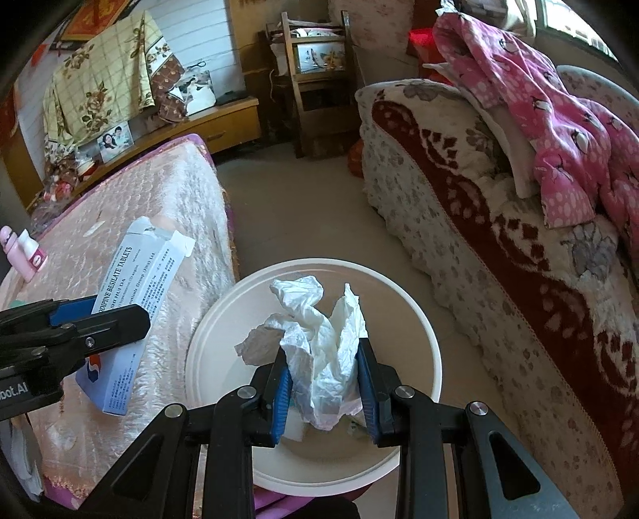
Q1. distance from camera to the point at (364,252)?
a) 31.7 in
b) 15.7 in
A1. a

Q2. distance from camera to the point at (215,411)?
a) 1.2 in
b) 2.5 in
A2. b

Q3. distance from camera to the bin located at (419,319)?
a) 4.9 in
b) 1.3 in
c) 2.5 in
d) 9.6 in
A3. d

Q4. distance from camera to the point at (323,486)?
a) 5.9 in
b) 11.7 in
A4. a

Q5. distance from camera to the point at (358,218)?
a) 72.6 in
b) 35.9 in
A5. b

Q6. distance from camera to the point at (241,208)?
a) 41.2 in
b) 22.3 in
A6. a

